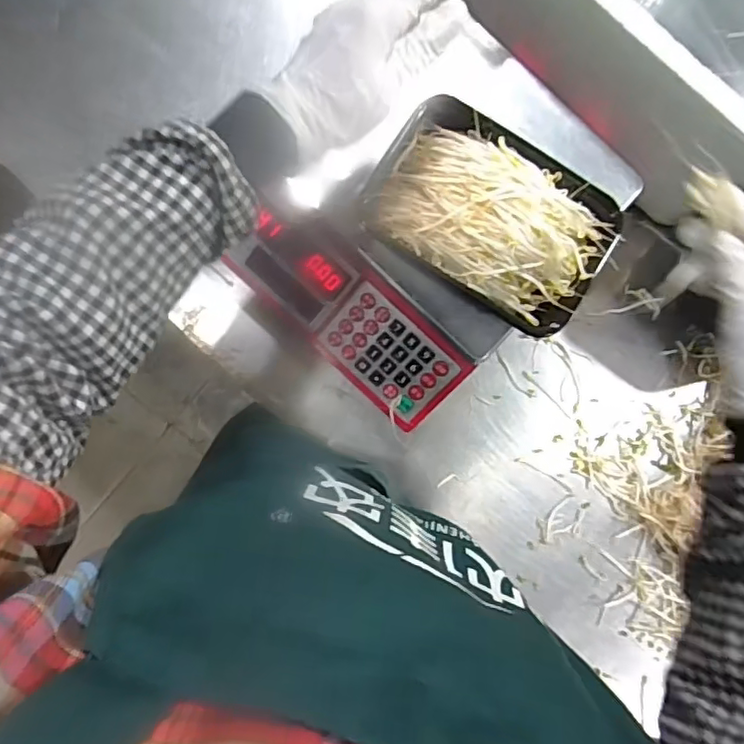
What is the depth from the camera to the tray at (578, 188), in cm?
45.5
